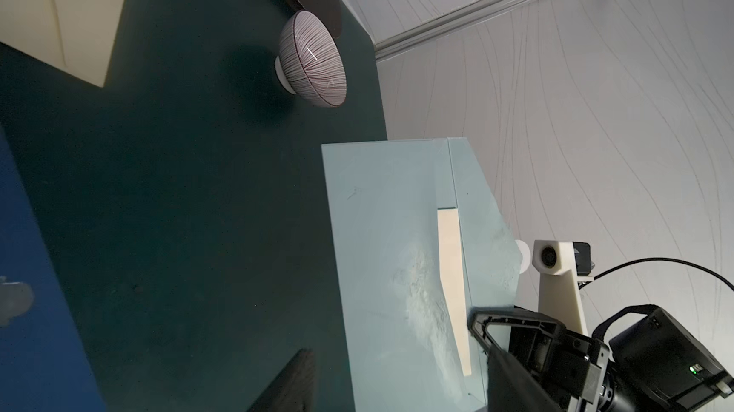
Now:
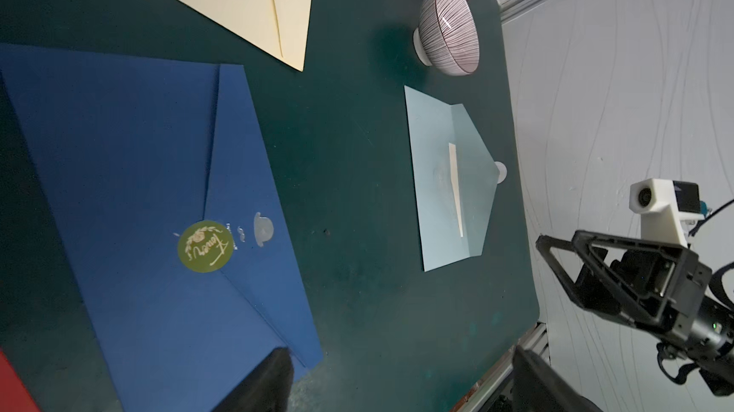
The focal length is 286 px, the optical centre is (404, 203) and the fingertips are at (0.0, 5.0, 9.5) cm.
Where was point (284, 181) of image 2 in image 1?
[62, 229]
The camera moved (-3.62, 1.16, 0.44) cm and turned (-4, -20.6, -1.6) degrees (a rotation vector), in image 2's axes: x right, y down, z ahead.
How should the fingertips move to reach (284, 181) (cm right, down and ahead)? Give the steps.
In image 1: (62, 229)
Lens distortion: small
Without the rotation = (62, 229) rotated by (4, 20.6, 1.6) degrees = (242, 199)
Disparity in x = 242 - 284 = -42 px
Pixels from centre = 242 - 404 = -162 px
Depth = (focal length * move right - pixels from centre * move ahead) / disparity = (286 * (-3.62) - (-162) * 0.44) / (-42) = (-1035.32 - (-71.28)) / (-42) = -964.04 / (-42) = 23.0 cm
Right of the camera = (x - centre x) * depth / focal length = (284 - 404) * 23.0 / 286 = -9.7 cm
Down from the camera = (y - centre y) * depth / focal length = (181 - 203) * 23.0 / 286 = -1.8 cm
Offset = (right, down, depth) - fingertips = (-9.7, -1.8, 23.0) - (0.0, 5.0, 9.5) = (-9.7, -6.8, 13.5) cm
Would the fingertips close on that exact spot? no
